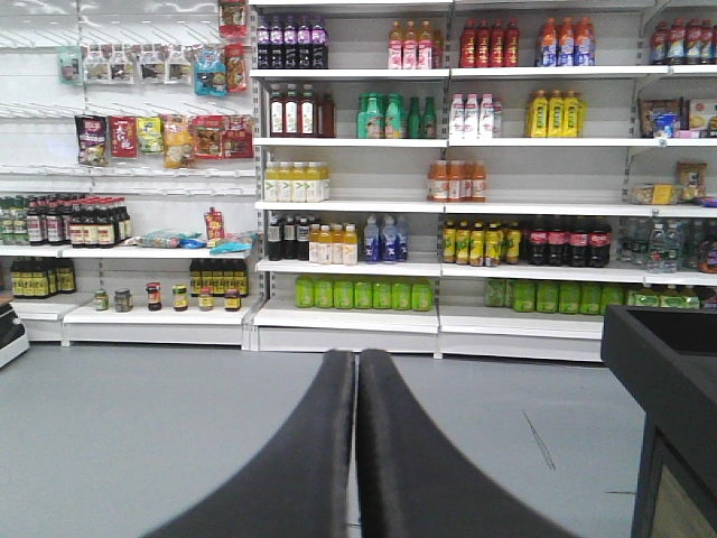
the point at (103, 59) depth ... 2.78 meters
sensor-to-point at (476, 103) distance ... 2.46 meters
larger camera distance the point at (550, 295) or the point at (593, 463) ... the point at (550, 295)
the point at (688, 222) depth from viewpoint ... 2.53 meters
range the point at (437, 333) to the point at (688, 222) ... 1.24 meters
viewer distance to the point at (500, 90) ... 2.63 meters
true distance the point at (103, 59) to the point at (550, 295) ... 2.49 meters
camera range to the point at (437, 333) ... 2.53 meters
